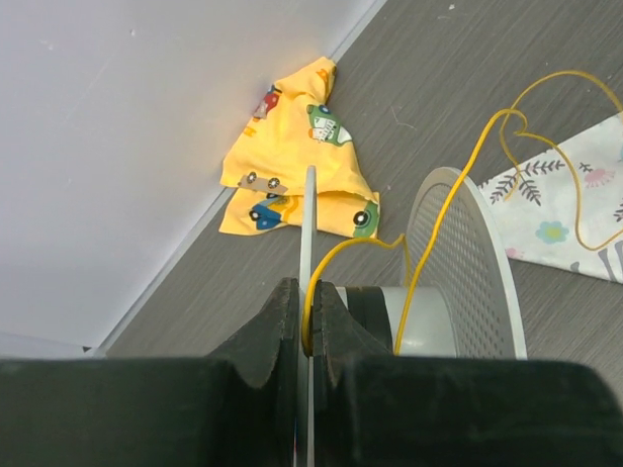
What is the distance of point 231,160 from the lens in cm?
65.5

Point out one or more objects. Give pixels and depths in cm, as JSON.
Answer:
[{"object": "spool", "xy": [473, 254], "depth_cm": 16.5}]

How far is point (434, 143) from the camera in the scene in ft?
1.690

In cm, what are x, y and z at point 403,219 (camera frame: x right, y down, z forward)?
(10.5, -1.6, 50.2)

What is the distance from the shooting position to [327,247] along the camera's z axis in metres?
0.541

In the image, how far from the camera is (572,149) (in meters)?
0.430

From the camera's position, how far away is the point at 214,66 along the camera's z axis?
57.8 cm

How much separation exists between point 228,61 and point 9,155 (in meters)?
0.287

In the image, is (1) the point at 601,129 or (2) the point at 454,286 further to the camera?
(1) the point at 601,129

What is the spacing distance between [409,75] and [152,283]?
497 millimetres

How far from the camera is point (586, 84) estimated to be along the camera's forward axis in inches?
17.61

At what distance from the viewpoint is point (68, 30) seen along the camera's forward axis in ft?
1.509

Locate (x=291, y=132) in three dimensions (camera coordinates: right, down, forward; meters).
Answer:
(-0.027, -0.140, 0.608)

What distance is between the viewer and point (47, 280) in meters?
0.602

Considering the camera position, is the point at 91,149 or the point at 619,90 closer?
the point at 619,90

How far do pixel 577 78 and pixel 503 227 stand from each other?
0.180 m

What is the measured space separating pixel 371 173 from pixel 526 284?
0.223 metres

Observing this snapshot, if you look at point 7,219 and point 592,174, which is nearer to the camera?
point 592,174
